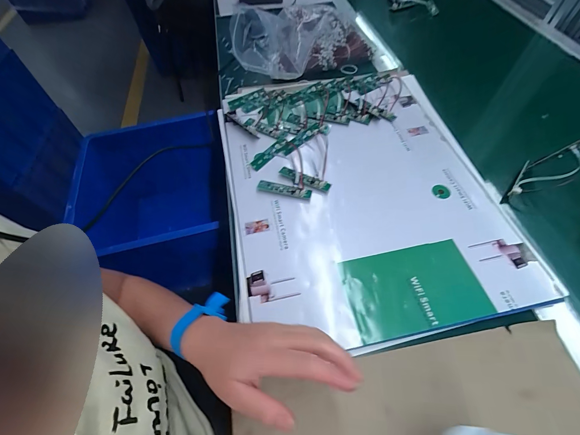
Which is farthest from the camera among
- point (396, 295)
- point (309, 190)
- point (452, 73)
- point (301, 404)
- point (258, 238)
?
point (452, 73)

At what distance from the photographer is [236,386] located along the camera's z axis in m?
0.227

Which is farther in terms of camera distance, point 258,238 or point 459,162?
point 459,162

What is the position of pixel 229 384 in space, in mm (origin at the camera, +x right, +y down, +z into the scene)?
(-50, 137, 229)

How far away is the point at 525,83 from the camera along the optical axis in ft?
2.804

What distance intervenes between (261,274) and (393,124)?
14.04 inches

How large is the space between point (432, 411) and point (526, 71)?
1001 millimetres

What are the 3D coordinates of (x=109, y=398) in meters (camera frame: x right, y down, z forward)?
(-0.142, 0.143, 0.220)

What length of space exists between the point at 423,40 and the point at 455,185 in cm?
69.4

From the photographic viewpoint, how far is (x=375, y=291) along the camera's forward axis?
13.29 inches

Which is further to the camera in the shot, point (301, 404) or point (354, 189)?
point (354, 189)

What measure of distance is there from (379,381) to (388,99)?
46.3cm

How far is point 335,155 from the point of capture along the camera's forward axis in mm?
471

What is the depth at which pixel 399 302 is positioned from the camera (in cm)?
33.0

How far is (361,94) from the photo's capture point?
0.549 m

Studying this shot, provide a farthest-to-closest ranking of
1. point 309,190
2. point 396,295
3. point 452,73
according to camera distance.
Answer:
point 452,73
point 309,190
point 396,295

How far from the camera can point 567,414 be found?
277mm

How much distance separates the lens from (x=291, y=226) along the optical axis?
39.5 centimetres

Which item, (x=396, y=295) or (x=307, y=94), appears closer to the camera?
(x=396, y=295)

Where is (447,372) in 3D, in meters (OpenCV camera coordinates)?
(0.169, 0.166, 0.298)

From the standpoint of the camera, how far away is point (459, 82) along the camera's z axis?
3.253 ft

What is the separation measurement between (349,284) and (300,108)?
341 mm

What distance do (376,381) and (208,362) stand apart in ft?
0.589
